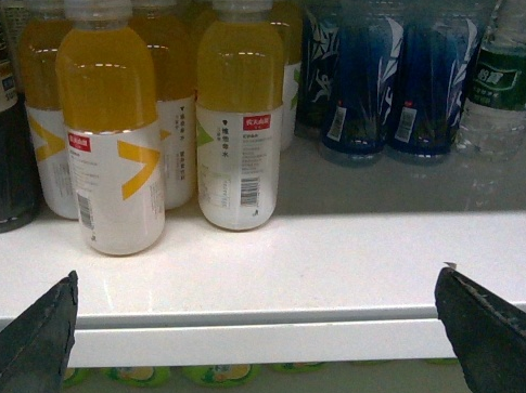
Would the gripper still be short of the bottle at column 241, row 51 after advancing 12 cm in the direction it points? (yes/no)
Answer: Yes
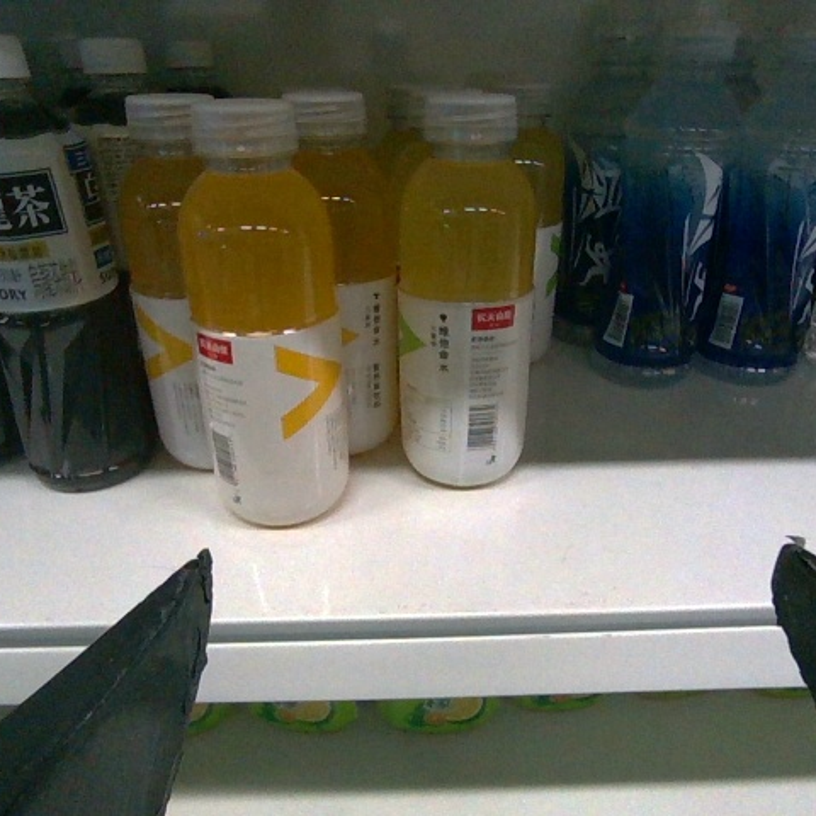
Would the gripper still be short of the bottle at column 257, row 242 after advancing 30 cm in the direction it points? (yes/no)
Answer: No
